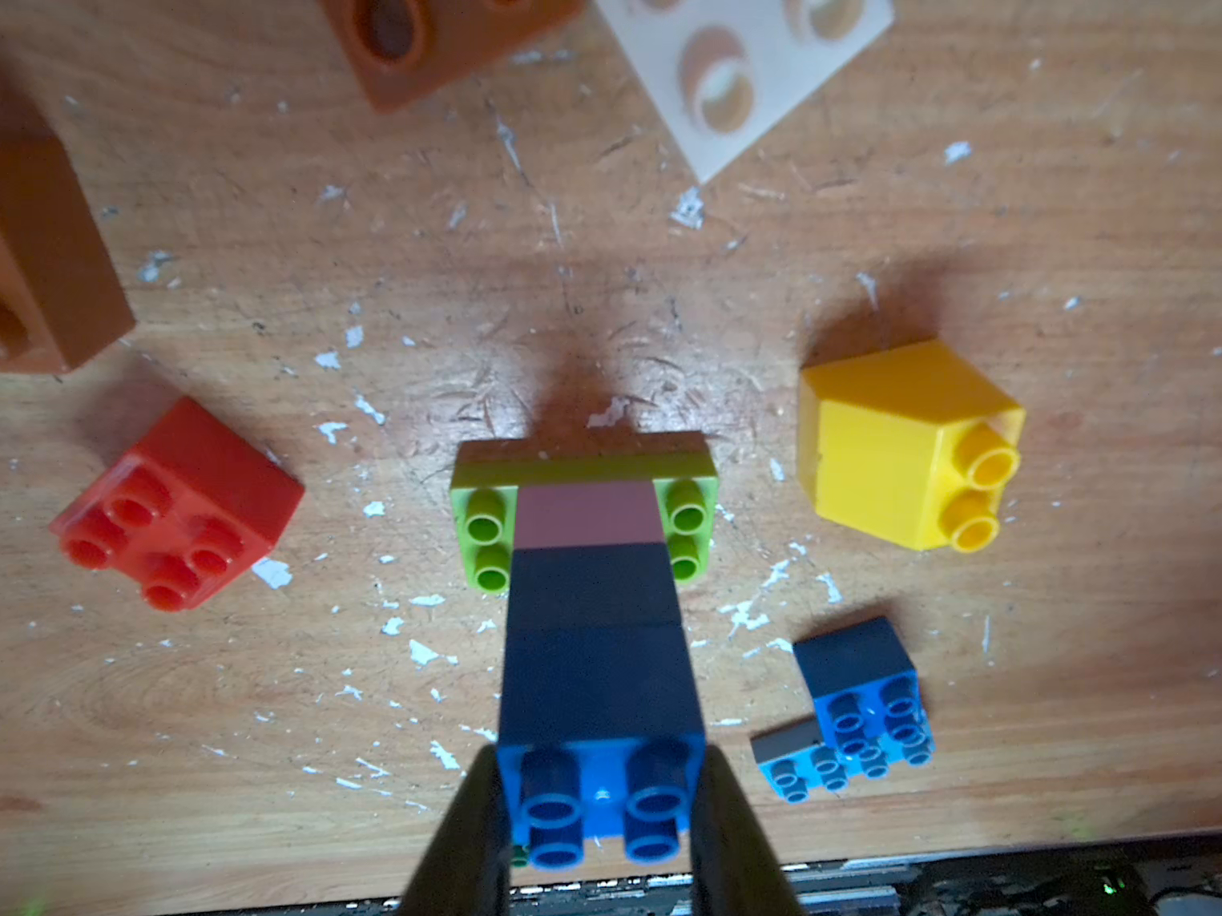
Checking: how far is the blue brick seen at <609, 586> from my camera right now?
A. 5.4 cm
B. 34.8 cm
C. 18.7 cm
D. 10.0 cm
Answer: D. 10.0 cm
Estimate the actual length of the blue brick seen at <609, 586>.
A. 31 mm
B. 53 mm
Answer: A. 31 mm
